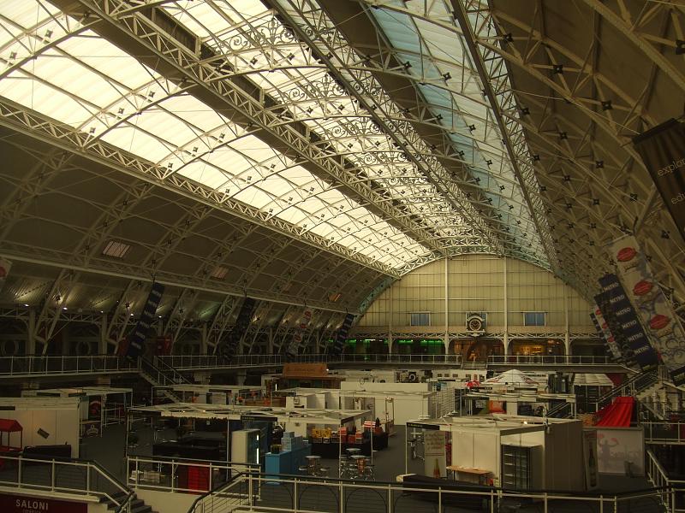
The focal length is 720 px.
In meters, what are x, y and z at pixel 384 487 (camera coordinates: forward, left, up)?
(15.60, -0.92, -5.03)

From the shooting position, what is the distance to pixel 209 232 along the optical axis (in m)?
44.6

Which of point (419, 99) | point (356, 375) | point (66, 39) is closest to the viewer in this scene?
point (66, 39)

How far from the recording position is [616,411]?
23.8m

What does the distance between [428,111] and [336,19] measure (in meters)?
9.42

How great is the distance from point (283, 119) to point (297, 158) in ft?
20.4

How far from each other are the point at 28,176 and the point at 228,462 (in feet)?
61.1

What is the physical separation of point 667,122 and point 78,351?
141 ft

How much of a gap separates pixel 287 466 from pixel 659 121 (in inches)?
571

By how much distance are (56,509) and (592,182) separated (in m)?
18.7

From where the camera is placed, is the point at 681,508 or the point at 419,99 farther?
the point at 419,99

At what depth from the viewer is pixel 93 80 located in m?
28.2

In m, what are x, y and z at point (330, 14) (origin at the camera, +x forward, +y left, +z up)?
(21.92, 0.38, 7.38)

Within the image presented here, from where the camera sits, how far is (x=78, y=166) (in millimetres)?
31844

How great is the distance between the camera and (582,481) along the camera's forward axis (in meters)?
20.0

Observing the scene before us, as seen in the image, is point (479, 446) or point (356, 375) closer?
point (479, 446)

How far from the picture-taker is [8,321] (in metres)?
41.2

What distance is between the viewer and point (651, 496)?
17031 millimetres

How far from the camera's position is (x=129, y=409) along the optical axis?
2405 cm

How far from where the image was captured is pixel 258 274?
176ft

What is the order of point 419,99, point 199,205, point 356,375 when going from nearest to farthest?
point 419,99, point 199,205, point 356,375

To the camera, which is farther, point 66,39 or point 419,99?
point 419,99

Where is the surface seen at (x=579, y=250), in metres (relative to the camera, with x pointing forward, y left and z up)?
(40.00, -13.17, 0.36)
